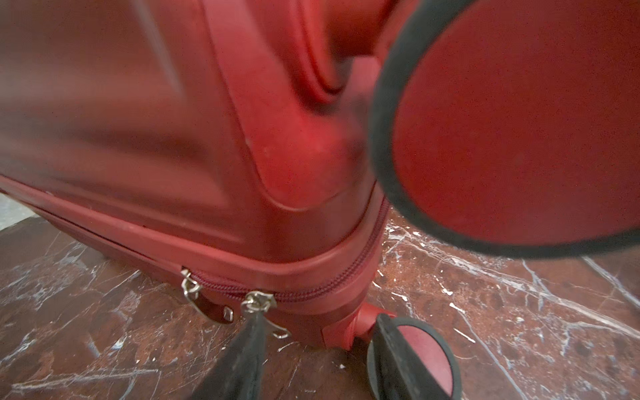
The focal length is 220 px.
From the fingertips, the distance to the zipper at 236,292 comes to 3.9 cm.
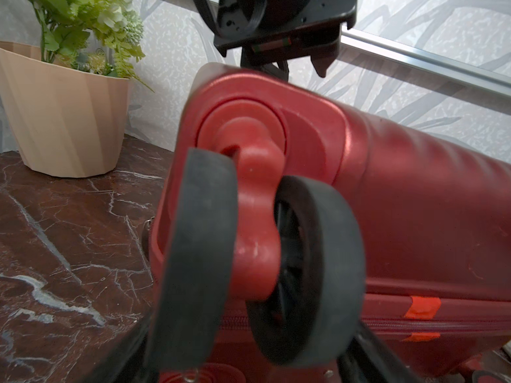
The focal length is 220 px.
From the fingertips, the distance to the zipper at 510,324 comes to 28.6 cm.
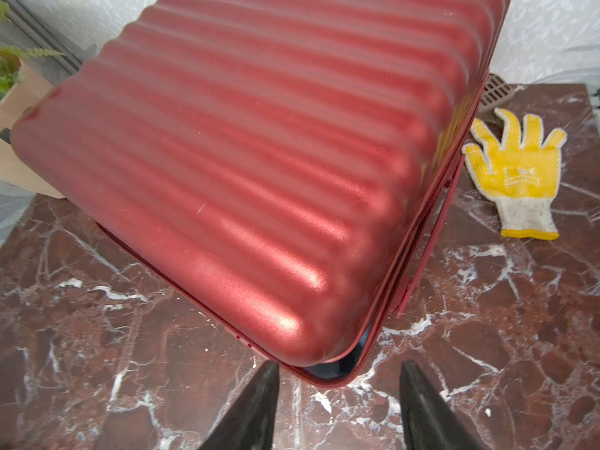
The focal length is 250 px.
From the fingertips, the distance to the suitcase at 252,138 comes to 16.1 cm.
